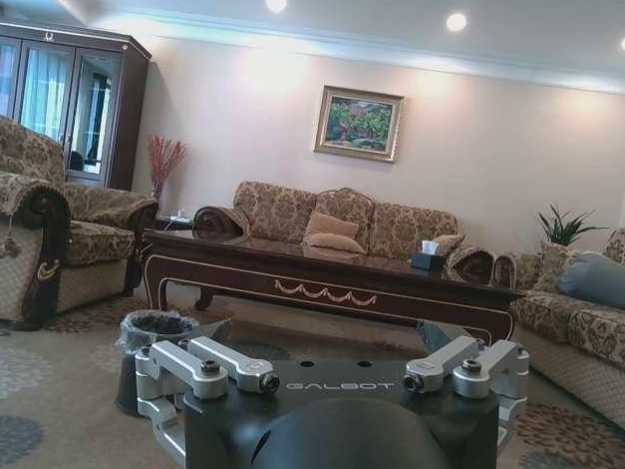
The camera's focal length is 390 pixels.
**Question:** How far are pixel x=271, y=230 and pixel x=256, y=90 from each other?
A: 0.37 metres
B: 0.93 metres
C: 1.48 metres
D: 0.59 metres
**Answer:** C

**Question:** How far are pixel x=277, y=207 and pixel x=103, y=106 from each other?
A: 1.94 metres
B: 1.03 metres
C: 0.29 metres
D: 0.54 metres
**Answer:** A

**Question:** How far are pixel x=338, y=132 and pixel x=552, y=221 from each other?
A: 0.63 metres
B: 2.25 metres
C: 1.19 metres
D: 0.33 metres
**Answer:** B

**Question:** how about pixel x=103, y=106, is it farther than 2 metres from the camera
A: No
B: Yes
**Answer:** B

